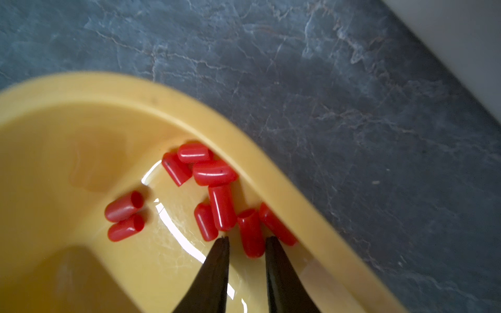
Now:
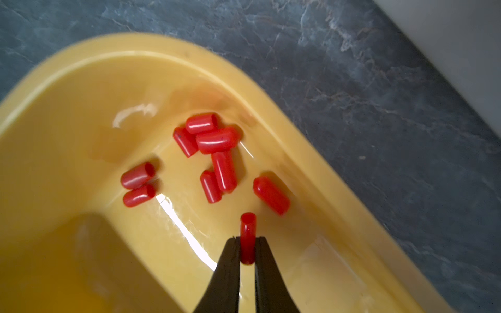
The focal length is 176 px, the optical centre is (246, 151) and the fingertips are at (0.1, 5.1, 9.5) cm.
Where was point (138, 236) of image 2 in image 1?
[127, 271]
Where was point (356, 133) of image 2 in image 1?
[369, 155]
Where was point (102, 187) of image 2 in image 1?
[85, 219]
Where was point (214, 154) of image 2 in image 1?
[211, 188]
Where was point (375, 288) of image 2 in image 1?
out of view
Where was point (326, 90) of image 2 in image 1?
[334, 107]
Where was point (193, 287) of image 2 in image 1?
out of view
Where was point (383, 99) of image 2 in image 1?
[400, 117]
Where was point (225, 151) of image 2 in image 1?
[224, 184]
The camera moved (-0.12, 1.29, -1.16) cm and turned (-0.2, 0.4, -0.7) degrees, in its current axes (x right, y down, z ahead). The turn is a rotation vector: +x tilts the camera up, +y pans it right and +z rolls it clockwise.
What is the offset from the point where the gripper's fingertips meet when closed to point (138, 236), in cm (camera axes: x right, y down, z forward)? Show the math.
Match in image 1: (127, 271)
Lens distortion: small
With the camera's turn undone = (127, 271) rotated by (0.2, -0.4, 0.7) degrees = (124, 269)
Shift in y = 269 - 236 = 33 px
Pixels from centre = 269 - 151 = 118 px
Depth = (focal length * move down - pixels from centre * move ahead) / shift = (176 * 1.29 - 118 * (-1.16)) / 33 = (227.04 - (-136.88)) / 33 = 363.92 / 33 = 11.0 cm
Right of the camera ≈ -6.8 cm
Down from the camera ≈ 5.0 cm
From the fingertips = (right, down, depth) - fingertips = (-6.8, 5.0, 11.0) - (0.1, 5.1, 9.5) = (-6.9, -0.1, 1.5) cm
Would the fingertips close on that exact spot? no
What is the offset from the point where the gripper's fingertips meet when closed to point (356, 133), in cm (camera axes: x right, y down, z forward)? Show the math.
Match in image 1: (369, 155)
Lens distortion: small
With the camera's turn undone = (369, 155) rotated by (0.2, -0.4, 0.7) degrees = (367, 156)
Shift in y = 156 - 133 = 23 px
Pixels from centre = 156 - 151 = 5 px
Depth = (focal length * move down - pixels from centre * move ahead) / shift = (176 * 1.29 - 5 * (-1.16)) / 23 = (227.04 - (-5.8)) / 23 = 232.84 / 23 = 10.1 cm
Right of the camera = (x - centre x) * depth / focal length = (356 - 246) * 10.1 / 176 = 6.3 cm
Down from the camera = (y - centre y) * depth / focal length = (133 - 151) * 10.1 / 176 = -1.0 cm
From the fingertips = (right, down, depth) - fingertips = (6.3, -1.0, 10.1) - (0.1, 5.1, 9.5) = (6.2, -6.1, 0.6) cm
Would the fingertips close on that exact spot? no
